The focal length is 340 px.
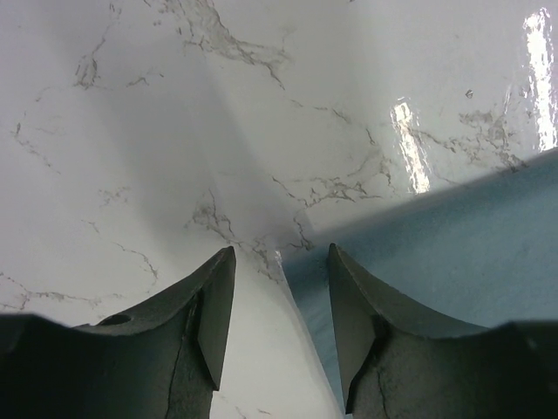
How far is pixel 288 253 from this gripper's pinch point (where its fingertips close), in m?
0.018

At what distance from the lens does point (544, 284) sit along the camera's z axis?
18.7 centimetres

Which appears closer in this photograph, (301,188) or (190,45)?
(190,45)

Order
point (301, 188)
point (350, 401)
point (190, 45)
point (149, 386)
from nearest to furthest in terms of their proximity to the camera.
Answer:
point (149, 386), point (350, 401), point (190, 45), point (301, 188)

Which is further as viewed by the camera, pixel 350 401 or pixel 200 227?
pixel 200 227

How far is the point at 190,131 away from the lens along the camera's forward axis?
14.2 centimetres

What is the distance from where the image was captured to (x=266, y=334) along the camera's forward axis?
0.603ft

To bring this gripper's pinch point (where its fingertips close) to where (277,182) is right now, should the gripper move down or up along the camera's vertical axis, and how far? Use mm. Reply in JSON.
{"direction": "up", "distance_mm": 31}

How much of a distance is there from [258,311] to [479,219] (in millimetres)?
121

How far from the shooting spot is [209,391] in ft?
0.336

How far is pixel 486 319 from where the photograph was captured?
19.2cm

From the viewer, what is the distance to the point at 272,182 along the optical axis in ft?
0.501

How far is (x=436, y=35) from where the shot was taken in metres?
0.136

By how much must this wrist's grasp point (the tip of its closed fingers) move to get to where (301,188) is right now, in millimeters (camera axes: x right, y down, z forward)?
(9, -29, 6)

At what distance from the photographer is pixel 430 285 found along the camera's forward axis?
0.180m

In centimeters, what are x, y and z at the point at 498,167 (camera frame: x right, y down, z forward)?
(10.1, -2.0, 15.9)

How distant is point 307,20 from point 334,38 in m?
0.013

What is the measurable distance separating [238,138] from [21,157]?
9.0 cm

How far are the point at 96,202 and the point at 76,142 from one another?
0.086ft

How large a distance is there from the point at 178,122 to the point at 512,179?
155 mm

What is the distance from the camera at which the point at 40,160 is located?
0.463ft

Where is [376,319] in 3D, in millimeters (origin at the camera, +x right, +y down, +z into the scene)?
(21, 24, 77)

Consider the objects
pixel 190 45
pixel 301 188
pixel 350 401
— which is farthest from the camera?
pixel 301 188

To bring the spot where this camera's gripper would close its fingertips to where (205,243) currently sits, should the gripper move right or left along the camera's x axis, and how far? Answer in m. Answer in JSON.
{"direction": "left", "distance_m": 0.035}

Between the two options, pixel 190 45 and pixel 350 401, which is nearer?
pixel 350 401

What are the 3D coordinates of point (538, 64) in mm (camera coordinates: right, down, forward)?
(108, -62, 143)

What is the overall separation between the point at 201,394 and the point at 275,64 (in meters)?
0.118
